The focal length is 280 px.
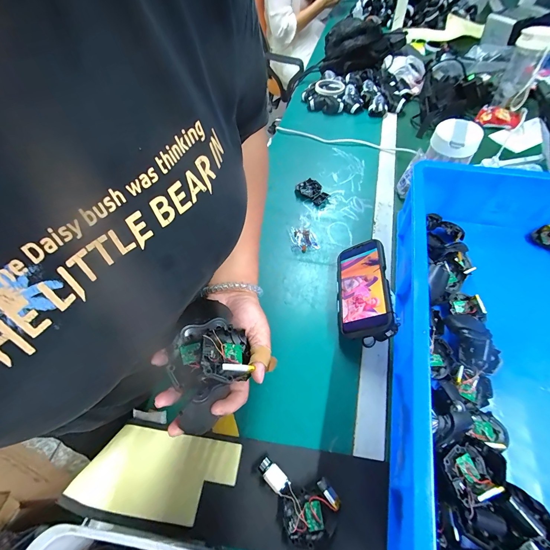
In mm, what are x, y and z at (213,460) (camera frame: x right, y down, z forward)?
(-81, 244, 374)

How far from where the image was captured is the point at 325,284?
52.1 cm

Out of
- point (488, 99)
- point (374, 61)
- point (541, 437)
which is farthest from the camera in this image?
point (374, 61)

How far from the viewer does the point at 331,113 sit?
34.49 inches

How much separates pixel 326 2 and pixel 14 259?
1801 millimetres

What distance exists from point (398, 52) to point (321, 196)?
0.69 meters

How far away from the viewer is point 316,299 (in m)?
0.50

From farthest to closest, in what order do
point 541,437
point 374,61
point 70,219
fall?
point 374,61
point 541,437
point 70,219

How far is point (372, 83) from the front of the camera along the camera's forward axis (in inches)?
34.95

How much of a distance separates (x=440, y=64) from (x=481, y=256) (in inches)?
24.04

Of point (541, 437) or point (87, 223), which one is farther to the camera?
point (541, 437)

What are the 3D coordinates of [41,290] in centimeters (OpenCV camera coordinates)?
(-11.6, 0.8, 14.2)

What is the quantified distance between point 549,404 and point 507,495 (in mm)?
160

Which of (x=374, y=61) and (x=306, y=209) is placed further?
(x=374, y=61)

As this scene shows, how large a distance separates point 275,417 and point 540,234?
0.61 m

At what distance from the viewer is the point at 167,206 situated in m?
0.18

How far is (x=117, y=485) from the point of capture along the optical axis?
0.35 meters

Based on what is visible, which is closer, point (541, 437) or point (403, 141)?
point (541, 437)

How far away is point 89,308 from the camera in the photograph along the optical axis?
162mm

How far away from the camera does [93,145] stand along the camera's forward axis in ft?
0.47

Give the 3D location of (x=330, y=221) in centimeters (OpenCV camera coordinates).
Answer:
(12.0, -11.7, 61.8)

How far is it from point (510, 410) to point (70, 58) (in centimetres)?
55.4

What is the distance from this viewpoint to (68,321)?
0.15 meters
